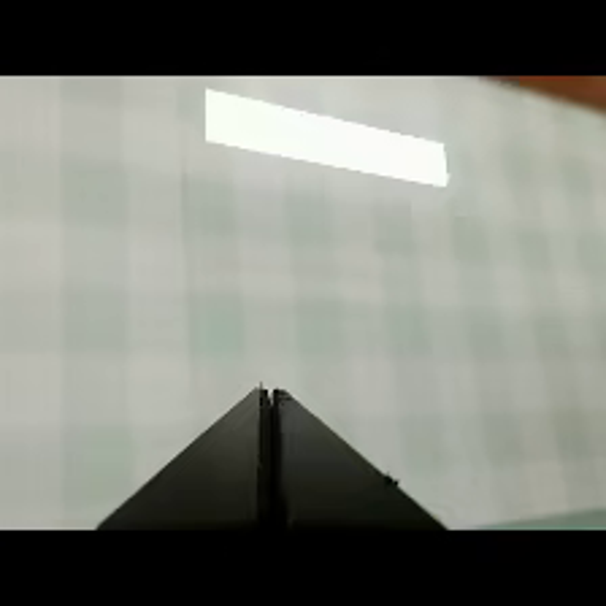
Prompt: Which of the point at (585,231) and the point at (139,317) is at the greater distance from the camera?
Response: The point at (585,231)

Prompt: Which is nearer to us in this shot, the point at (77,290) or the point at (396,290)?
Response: The point at (77,290)

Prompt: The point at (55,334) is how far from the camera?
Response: 36.2 cm

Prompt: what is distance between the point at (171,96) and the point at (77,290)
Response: 15.2 cm

